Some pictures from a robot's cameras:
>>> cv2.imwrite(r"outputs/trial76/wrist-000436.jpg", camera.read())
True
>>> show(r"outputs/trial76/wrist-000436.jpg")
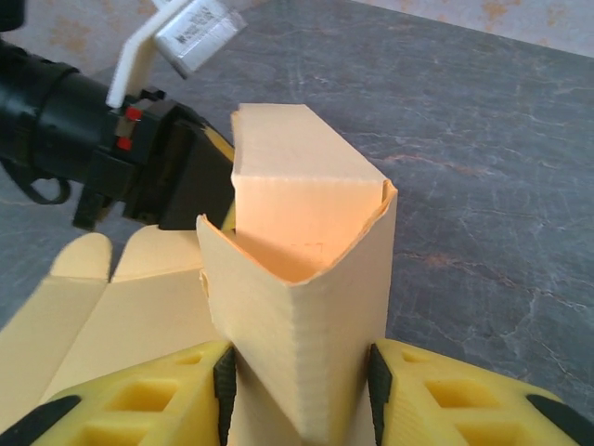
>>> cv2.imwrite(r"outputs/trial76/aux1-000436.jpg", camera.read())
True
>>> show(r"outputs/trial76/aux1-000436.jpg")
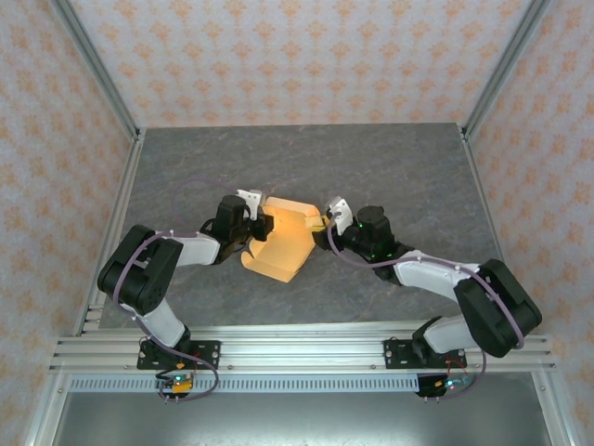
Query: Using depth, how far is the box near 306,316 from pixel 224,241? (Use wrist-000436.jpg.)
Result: approximately 25 mm
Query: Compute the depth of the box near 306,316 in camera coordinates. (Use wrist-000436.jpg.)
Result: approximately 63 mm
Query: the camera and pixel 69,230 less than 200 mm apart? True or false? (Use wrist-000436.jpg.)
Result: false
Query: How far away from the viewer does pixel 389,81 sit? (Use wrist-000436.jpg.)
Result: approximately 417 mm
